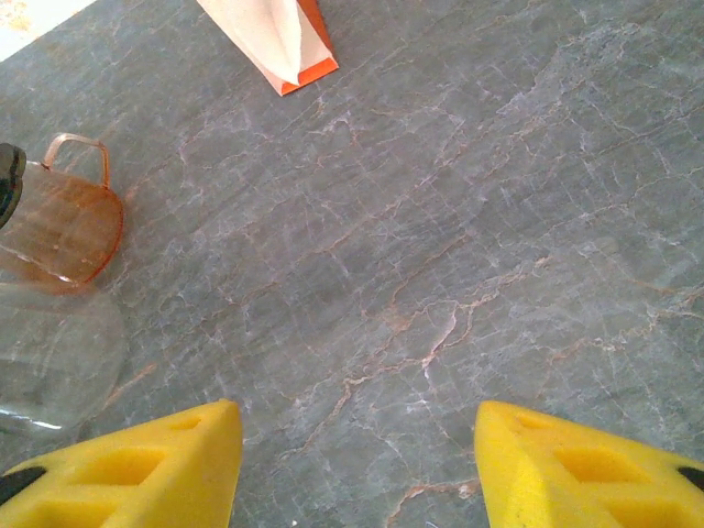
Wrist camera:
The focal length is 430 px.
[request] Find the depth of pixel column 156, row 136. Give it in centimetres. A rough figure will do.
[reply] Its depth is about 41 cm.
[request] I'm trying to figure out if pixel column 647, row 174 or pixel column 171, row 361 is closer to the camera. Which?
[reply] I'd say pixel column 647, row 174.
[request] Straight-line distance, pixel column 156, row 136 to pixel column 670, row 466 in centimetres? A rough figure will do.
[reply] About 44 cm, straight-line.
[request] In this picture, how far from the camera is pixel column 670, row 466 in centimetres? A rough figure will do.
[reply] Estimated at 6 cm.
